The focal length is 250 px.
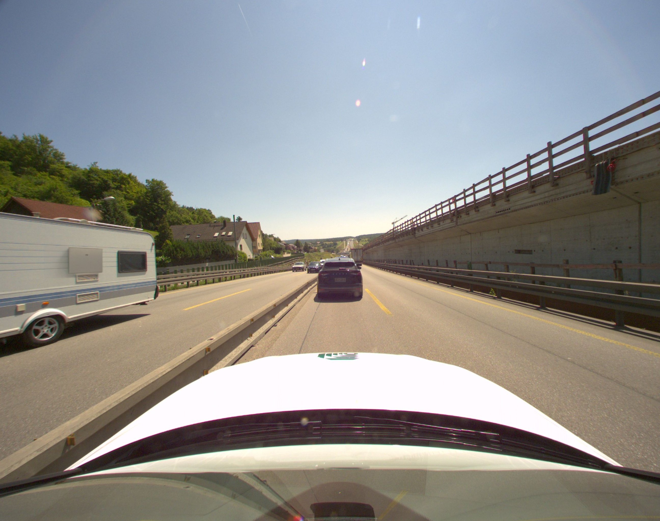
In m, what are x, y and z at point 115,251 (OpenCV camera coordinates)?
(-5.52, -0.18, 6.23)

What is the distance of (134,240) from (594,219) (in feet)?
51.6

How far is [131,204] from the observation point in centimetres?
6613

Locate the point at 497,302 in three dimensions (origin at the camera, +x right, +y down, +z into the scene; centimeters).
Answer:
(544, 143, 824)

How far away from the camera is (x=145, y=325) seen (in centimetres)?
611

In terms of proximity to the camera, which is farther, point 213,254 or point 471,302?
point 213,254

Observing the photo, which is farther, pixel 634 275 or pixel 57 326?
pixel 634 275

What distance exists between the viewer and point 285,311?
6951 mm

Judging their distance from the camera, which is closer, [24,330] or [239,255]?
[24,330]

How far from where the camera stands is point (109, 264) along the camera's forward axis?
6.10 meters

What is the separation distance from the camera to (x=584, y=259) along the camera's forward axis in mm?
9880

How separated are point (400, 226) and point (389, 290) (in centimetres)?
2343

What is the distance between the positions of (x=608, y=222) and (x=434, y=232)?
13412 mm

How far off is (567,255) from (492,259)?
16.8ft

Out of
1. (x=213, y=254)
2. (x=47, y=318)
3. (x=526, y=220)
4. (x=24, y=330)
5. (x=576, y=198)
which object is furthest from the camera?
(x=213, y=254)

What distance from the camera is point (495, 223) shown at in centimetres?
1438

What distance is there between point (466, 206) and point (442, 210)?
3.60 meters

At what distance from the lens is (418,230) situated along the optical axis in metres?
26.3

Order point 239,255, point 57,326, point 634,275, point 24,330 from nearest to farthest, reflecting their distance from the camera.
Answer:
point 24,330 < point 57,326 < point 634,275 < point 239,255

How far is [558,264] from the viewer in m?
9.37

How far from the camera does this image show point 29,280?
4.51m

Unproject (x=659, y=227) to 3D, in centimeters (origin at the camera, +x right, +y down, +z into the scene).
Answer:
(993, -95, 755)

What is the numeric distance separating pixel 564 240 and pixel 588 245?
1.08 meters
